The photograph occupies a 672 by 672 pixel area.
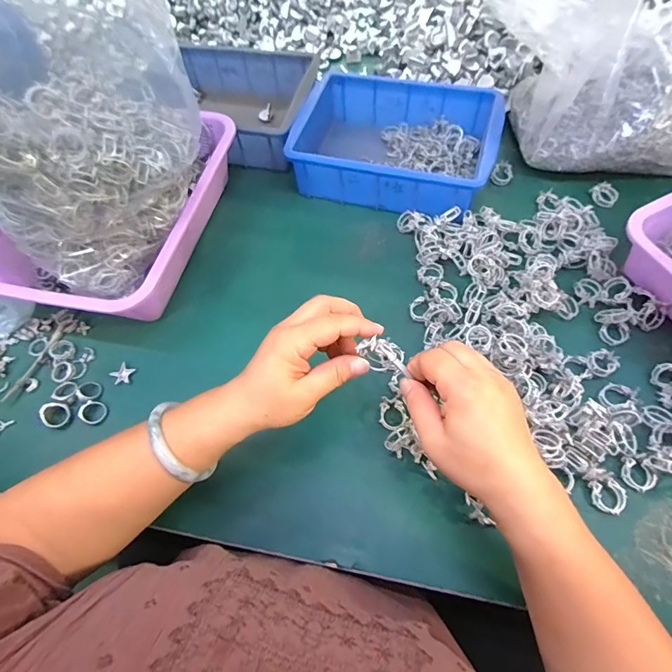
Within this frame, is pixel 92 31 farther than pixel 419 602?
Yes

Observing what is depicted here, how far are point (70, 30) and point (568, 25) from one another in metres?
0.788

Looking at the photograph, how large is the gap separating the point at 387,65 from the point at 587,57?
291 mm

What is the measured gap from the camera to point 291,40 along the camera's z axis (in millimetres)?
676

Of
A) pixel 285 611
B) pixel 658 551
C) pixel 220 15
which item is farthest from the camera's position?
pixel 220 15

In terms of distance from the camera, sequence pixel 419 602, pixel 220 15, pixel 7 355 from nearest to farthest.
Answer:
pixel 419 602 < pixel 7 355 < pixel 220 15

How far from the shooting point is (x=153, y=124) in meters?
0.376

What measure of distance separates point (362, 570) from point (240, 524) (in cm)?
11.4

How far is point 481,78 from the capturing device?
0.577 m

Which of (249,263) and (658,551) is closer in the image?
(658,551)

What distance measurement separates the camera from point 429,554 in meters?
0.336

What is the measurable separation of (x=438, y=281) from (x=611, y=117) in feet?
0.916

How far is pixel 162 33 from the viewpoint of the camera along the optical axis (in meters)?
0.680

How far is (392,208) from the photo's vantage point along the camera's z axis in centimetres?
50.8

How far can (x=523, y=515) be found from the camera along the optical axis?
239 mm

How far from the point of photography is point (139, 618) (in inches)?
8.50

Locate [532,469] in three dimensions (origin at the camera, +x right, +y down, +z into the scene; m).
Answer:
(0.122, 0.082, 0.249)

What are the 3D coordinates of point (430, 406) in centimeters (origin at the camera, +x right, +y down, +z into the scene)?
(6.6, 4.9, 27.9)

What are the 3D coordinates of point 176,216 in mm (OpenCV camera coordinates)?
(-169, -127, 427)

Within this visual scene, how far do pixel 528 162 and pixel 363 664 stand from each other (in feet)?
1.776

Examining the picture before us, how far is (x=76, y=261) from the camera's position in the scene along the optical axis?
403 millimetres

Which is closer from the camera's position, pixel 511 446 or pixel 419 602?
pixel 511 446

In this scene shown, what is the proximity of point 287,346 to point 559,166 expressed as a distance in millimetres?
433
